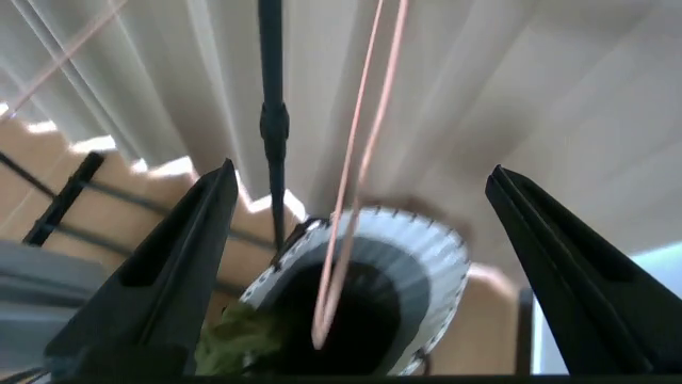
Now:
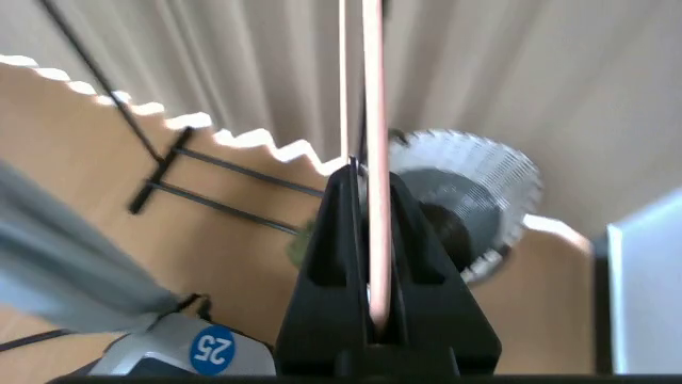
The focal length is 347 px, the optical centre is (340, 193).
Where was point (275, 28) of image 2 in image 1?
[185, 74]
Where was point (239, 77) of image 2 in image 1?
[151, 111]
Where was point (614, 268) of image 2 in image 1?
[536, 318]
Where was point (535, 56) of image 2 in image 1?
[474, 129]
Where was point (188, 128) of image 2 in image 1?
[97, 153]
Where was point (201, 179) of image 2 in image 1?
[113, 218]
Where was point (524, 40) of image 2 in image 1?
[463, 115]
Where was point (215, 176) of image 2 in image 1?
[129, 214]
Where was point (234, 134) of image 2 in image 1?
[153, 163]
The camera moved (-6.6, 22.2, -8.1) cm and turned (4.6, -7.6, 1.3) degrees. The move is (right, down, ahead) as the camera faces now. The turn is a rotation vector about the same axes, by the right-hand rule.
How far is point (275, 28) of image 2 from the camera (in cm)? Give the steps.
Same point in image 1: (185, 74)
Lens distortion: small
With the camera's turn undone = (185, 74) rotated by (-4.6, 7.6, -1.3) degrees = (238, 112)
Disparity in y = 112 − 28 = 84 px
Pixels from centre = 112 − 193 = -81 px
Depth = (focal length × move down − pixels from centre × move ahead) ÷ disparity = (347 × 22.2 − (-81) × (-8.1)) ÷ 84 = (7703.4 − 656.1) ÷ 84 = 7047.3 ÷ 84 = 83.9 cm
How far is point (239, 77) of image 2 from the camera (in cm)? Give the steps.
Same point in image 1: (151, 111)
Lens distortion: small
With the camera's turn undone = (151, 111) rotated by (-4.6, 7.6, -1.3) degrees = (208, 147)
Disparity in y = 147 − 77 = 70 px
Pixels from centre = 147 − 193 = -46 px
Depth = (focal length × move down − pixels from centre × move ahead) ÷ disparity = (347 × 22.2 − (-46) × (-8.1)) ÷ 70 = (7703.4 − 372.6) ÷ 70 = 7330.8 ÷ 70 = 104.7 cm
